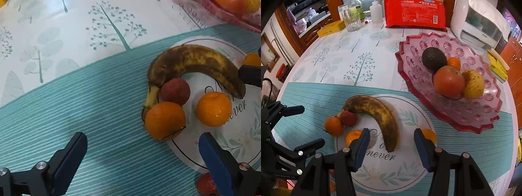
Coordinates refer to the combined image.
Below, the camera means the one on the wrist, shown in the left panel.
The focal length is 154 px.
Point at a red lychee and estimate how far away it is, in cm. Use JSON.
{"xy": [176, 91], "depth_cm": 15.3}
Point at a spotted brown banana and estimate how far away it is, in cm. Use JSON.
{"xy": [194, 66], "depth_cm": 17.3}
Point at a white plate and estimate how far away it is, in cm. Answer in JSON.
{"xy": [249, 131], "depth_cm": 16.9}
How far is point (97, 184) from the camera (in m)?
0.140
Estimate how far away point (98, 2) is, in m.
0.240
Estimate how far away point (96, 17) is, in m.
0.224
